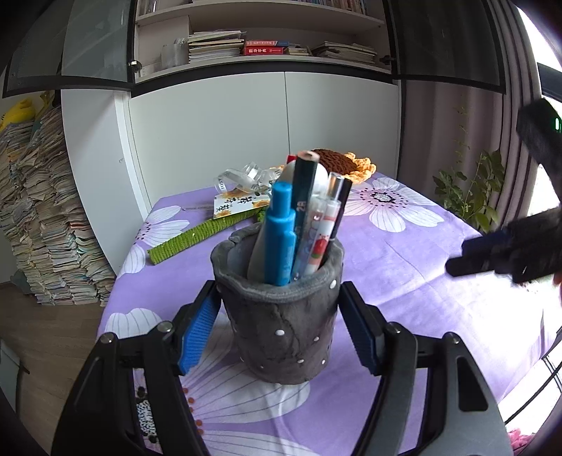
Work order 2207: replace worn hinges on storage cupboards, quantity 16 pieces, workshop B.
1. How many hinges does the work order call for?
16 pieces
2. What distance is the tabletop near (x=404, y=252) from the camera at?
0.250 m.
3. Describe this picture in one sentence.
A dark grey pot holding pens and tubes stands between black gripper fingers over a purple flowered tablecloth, with a white cabinet, shelves of papers and tall paper stacks behind it.
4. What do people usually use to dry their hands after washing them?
A towel
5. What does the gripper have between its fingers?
A dark grey pot of pens and tubes
